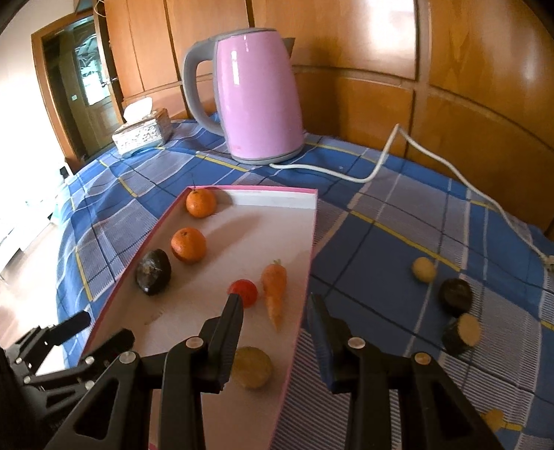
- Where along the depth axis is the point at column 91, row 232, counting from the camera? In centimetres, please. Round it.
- 31 centimetres
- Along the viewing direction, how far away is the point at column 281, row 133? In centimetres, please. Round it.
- 36 centimetres
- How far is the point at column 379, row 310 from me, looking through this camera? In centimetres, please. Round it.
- 19 centimetres
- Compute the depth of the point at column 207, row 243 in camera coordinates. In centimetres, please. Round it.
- 26 centimetres
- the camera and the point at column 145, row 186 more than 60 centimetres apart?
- no
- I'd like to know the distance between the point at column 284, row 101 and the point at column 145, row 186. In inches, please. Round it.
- 13 inches
